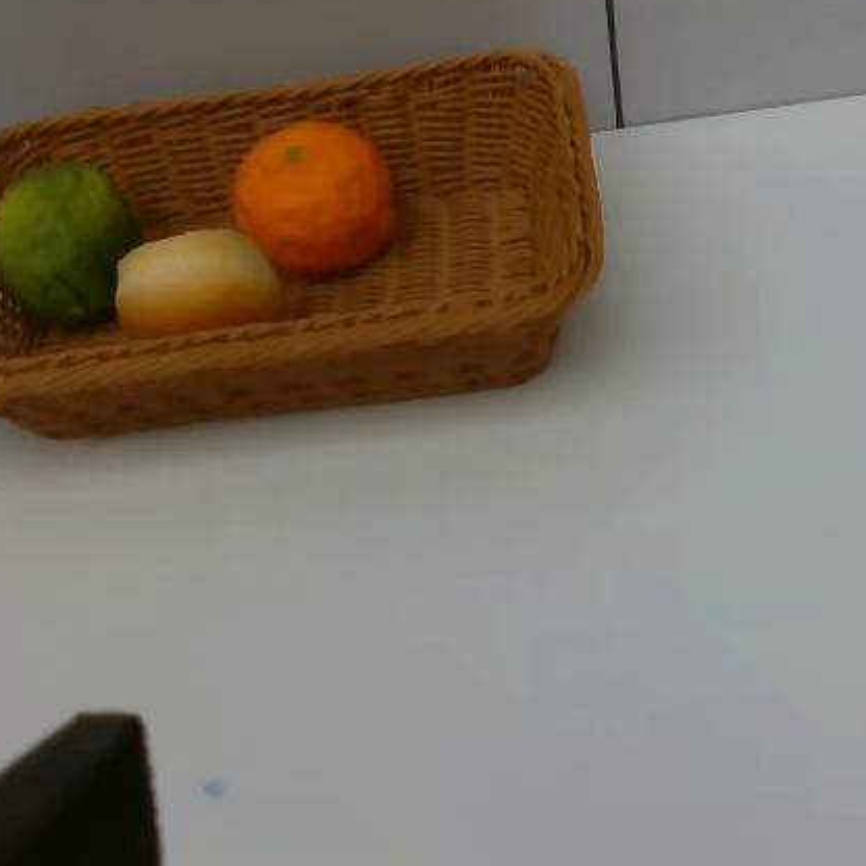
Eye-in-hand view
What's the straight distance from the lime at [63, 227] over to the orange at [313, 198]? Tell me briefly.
Roughly 10.8 cm.
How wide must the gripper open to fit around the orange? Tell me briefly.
Looks like 7.1 cm.
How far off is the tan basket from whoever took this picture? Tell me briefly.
That's 62.9 cm.
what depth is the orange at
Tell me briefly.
About 56.4 cm from the camera.
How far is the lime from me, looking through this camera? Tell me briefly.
Maybe 55.3 cm.
